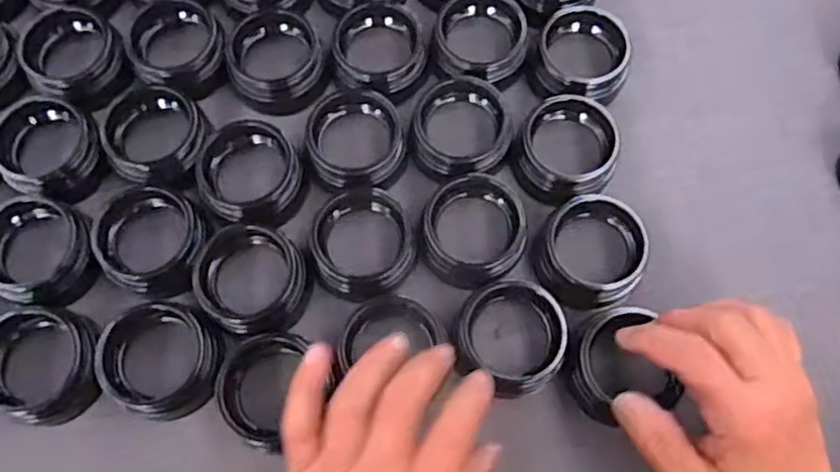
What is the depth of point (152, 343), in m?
0.372
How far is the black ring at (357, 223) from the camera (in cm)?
40.9
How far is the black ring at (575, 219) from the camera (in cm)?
41.9
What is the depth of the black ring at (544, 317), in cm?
40.0
